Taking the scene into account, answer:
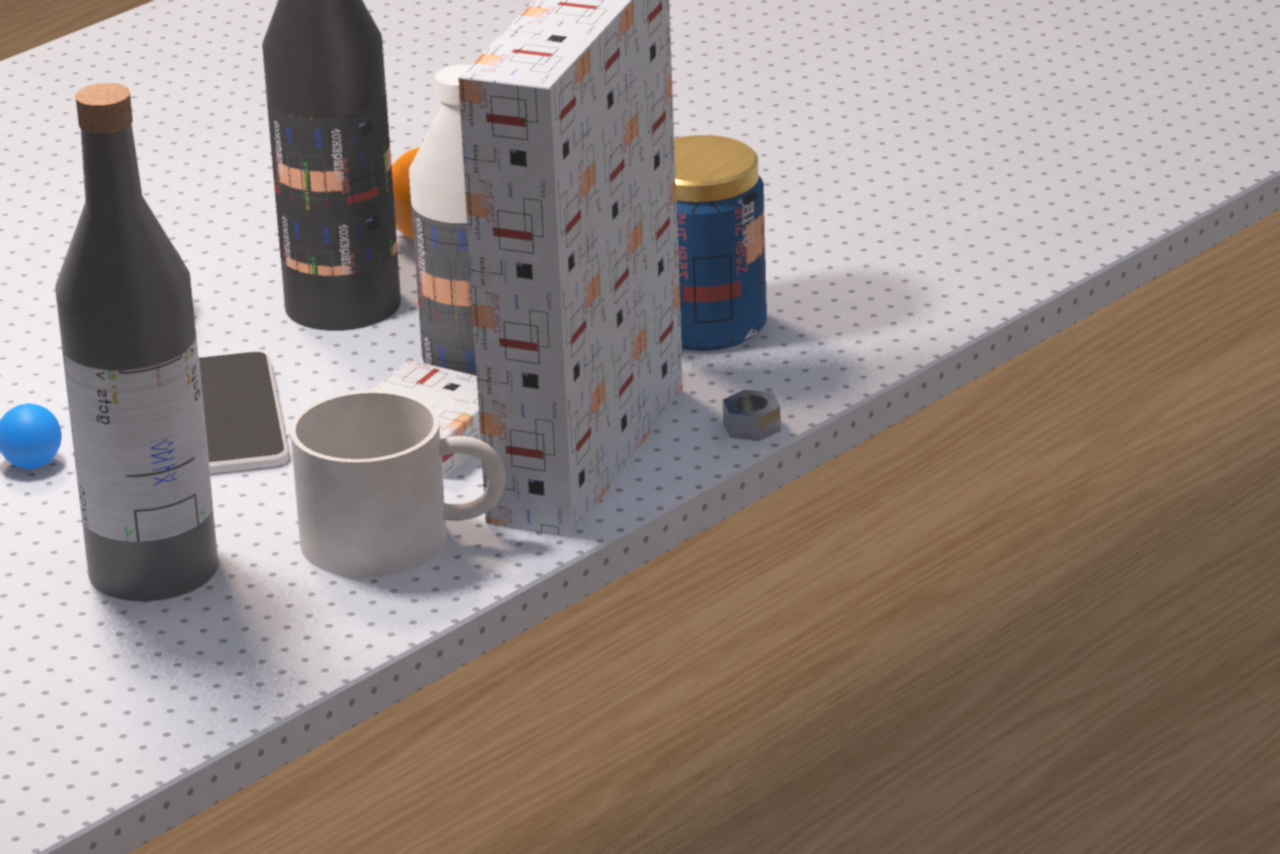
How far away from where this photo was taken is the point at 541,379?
2362mm

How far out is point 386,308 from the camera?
8.719 ft

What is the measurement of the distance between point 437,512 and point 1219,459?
1.842 m

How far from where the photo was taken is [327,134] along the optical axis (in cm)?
258.2

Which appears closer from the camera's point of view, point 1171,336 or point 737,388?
point 737,388

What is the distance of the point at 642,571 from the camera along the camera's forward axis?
12.927 ft

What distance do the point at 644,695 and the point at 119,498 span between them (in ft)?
4.801

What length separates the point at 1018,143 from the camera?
2.862 m

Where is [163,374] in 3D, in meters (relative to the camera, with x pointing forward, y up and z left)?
(2.297, 0.029, 0.266)

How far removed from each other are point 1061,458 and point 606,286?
1763mm

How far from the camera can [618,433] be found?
2457mm

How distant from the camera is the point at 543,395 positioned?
2366 millimetres

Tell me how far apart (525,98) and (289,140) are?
352mm

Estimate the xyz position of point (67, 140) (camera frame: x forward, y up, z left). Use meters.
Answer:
(2.923, 0.203, 0.406)

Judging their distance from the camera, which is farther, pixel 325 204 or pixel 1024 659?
pixel 1024 659

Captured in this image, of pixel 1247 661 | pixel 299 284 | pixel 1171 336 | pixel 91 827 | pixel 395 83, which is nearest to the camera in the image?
pixel 91 827

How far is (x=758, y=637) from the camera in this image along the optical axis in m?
3.827
